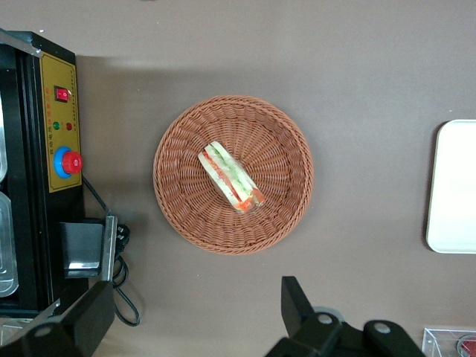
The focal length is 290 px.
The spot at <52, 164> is ten centimetres above the table.
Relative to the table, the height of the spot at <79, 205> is two centimetres.
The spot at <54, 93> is eight centimetres above the table.
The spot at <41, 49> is eleven centimetres above the table.
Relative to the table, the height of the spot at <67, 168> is eight centimetres.
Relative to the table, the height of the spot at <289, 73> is zero centimetres.
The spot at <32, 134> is thirteen centimetres above the table.
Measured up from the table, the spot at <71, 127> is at four centimetres.
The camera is fifty-eight centimetres above the table.
